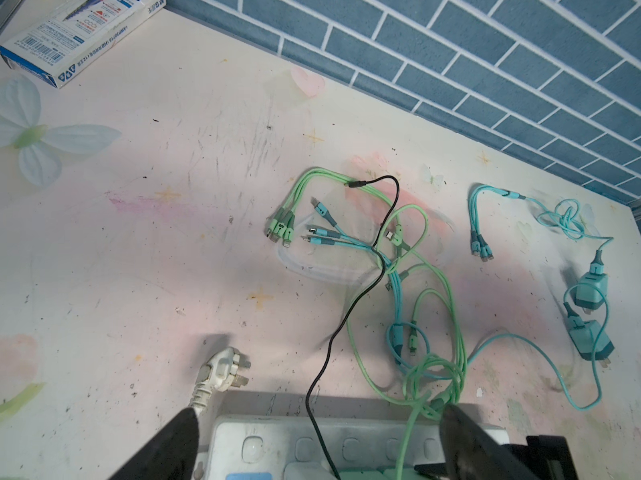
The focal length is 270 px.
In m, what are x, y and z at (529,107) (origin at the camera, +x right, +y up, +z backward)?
(0.359, 0.211, -0.489)

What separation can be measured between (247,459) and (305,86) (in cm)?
42.2

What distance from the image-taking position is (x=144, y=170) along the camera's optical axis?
27.9 centimetres

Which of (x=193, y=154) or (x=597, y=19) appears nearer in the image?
(x=193, y=154)

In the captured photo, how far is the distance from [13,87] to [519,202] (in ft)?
2.28

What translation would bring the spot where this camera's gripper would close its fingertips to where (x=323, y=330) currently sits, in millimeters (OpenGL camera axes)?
(5, -33, -191)

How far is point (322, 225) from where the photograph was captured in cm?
33.0

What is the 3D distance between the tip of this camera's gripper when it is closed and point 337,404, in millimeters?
194

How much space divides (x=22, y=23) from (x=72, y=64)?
7.0 centimetres

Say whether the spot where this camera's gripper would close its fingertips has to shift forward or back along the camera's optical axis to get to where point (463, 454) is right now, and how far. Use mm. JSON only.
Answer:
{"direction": "back", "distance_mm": 17}

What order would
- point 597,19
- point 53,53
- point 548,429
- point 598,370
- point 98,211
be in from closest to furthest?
point 98,211, point 53,53, point 548,429, point 597,19, point 598,370

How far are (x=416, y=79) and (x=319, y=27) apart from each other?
17.1 cm

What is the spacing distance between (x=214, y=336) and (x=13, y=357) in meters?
0.14

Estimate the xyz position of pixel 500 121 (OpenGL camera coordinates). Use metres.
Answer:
(0.330, 0.200, -0.519)

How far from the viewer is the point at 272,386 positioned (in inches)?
9.57

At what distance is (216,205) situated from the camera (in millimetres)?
292

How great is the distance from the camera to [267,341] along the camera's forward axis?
0.26m

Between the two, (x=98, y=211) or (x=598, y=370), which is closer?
(x=98, y=211)

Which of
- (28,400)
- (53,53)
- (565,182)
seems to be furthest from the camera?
(565,182)

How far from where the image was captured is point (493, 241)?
432mm

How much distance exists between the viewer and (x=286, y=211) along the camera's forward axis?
31.6cm

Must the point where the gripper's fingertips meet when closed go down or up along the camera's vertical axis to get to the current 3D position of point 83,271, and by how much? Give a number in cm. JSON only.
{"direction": "up", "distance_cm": 3.3}

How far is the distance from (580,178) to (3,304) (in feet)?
3.10

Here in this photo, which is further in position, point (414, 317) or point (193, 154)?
point (414, 317)

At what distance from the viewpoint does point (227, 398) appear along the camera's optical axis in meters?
0.23

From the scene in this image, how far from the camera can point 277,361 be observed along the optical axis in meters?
0.25

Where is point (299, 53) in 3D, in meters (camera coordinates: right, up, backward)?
(-0.034, 0.267, -0.440)
